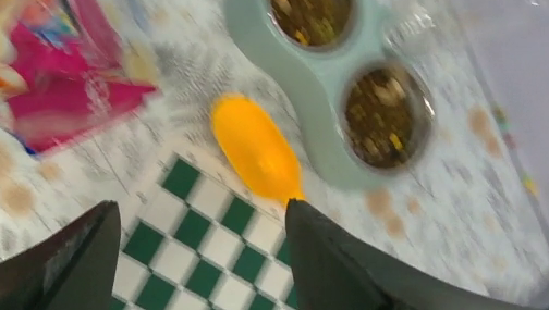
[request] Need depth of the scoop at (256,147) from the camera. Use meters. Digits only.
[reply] 0.47
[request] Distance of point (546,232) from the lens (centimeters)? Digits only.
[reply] 75
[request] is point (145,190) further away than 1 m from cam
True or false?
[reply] False
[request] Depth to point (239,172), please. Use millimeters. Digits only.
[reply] 472
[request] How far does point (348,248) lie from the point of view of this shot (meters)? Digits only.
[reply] 0.10
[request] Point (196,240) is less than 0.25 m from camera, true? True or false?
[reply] False
